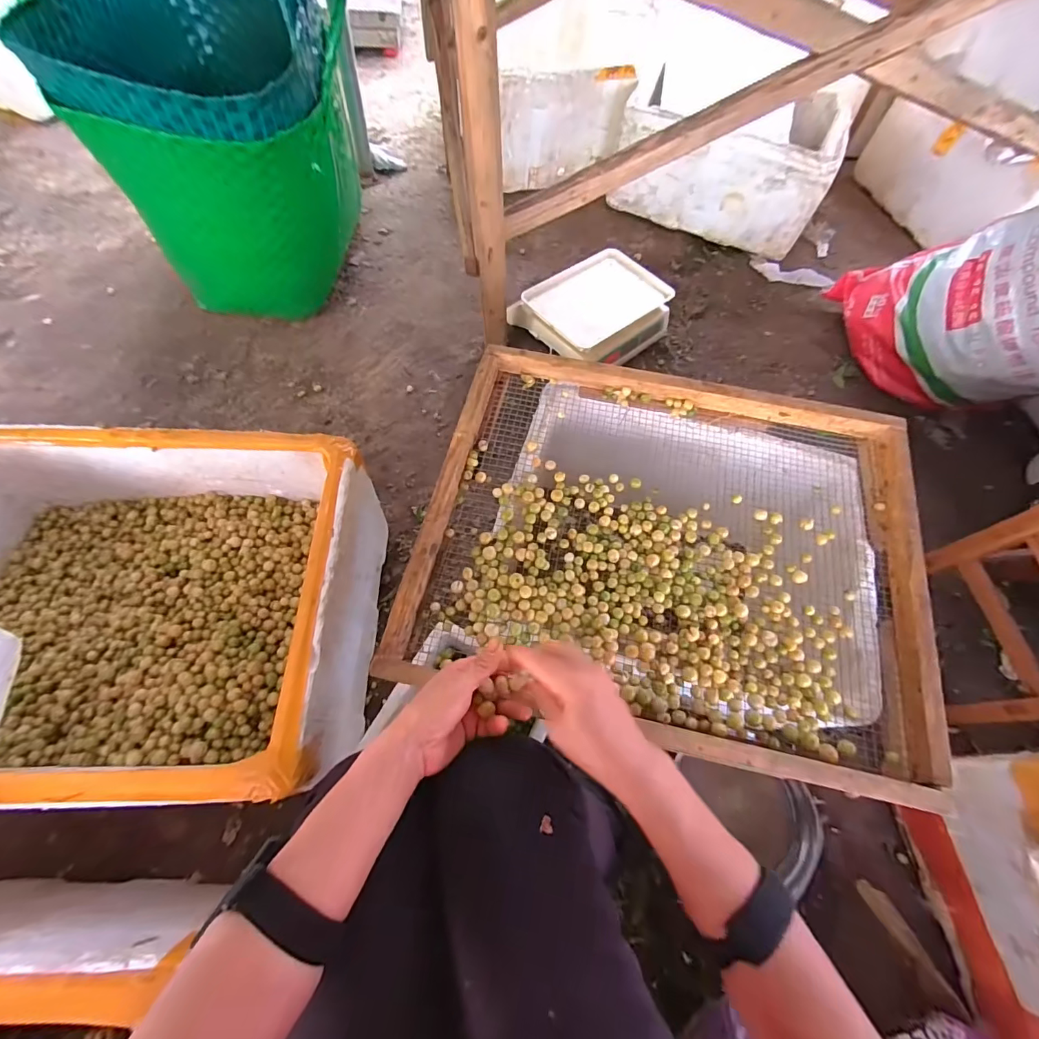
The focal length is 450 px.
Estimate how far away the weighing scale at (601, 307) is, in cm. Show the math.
Edge pixels: (506, 309), (669, 308)
True size ≈ 39.6 cm
Apparent size = √((669 − 506)² + (309 − 308)²) = 163 px
Depth = focal length × true size ÷ apparent size = 450 × 39.6 ÷ 163 = 109.3 cm
